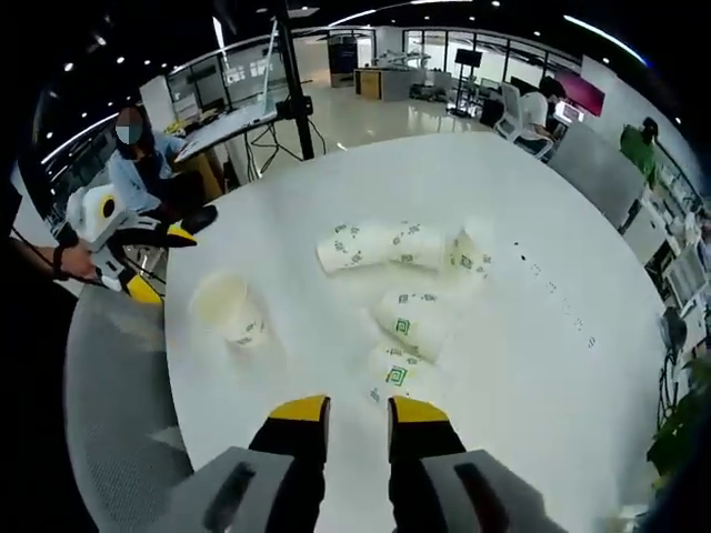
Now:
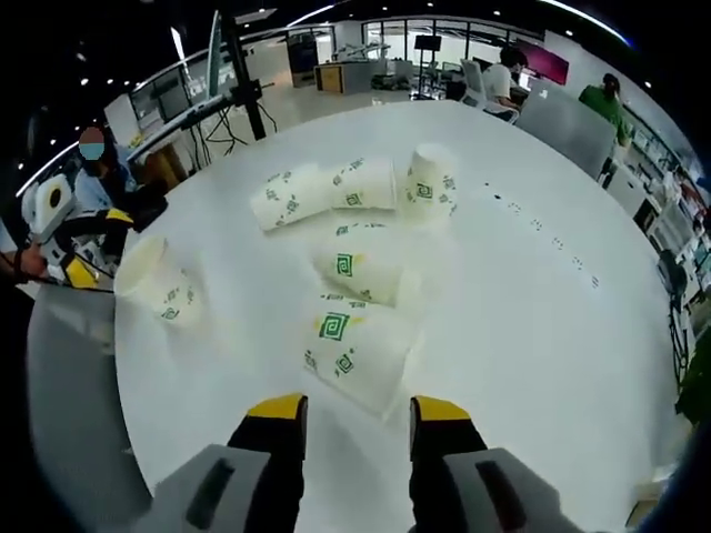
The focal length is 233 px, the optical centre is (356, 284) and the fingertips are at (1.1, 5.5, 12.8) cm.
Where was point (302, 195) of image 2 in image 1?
[366, 251]
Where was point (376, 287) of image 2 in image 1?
[426, 347]
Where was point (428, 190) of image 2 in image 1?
[469, 262]
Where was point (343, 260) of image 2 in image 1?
[402, 323]
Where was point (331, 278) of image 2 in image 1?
[387, 330]
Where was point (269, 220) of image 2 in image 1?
[333, 266]
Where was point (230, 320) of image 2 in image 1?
[297, 350]
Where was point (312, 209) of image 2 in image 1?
[372, 260]
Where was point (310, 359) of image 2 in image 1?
[374, 394]
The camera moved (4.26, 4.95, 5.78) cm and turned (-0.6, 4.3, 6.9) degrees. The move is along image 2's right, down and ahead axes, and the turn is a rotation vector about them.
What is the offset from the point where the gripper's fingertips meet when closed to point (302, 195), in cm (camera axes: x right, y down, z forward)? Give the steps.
Same point in image 1: (366, 251)
Lens distortion: too large to triangulate
Depth ≈ 22.8 cm
Right of the camera ≈ -5.7 cm
Down from the camera ≈ -9.3 cm
From the fingertips = (right, down, depth) - fingertips = (-5.7, -9.3, 22.8) - (1.1, 5.5, 12.8) = (-6.8, -14.8, 10.0) cm
Between the fingers? no
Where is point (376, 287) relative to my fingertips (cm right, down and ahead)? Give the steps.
Same point in image 1: (426, 347)
Lens distortion: too large to triangulate
Depth ≈ 15.5 cm
Right of the camera = (x - centre x) × depth / focal length = (376 - 356) × 15.5 / 233 = 1.3 cm
Down from the camera = (y - centre y) × depth / focal length = (287 - 284) × 15.5 / 233 = 0.2 cm
From the fingertips = (right, down, depth) - fingertips = (1.3, 0.2, 15.5) - (1.1, 5.5, 12.8) = (0.2, -5.3, 2.7) cm
Between the fingers? no
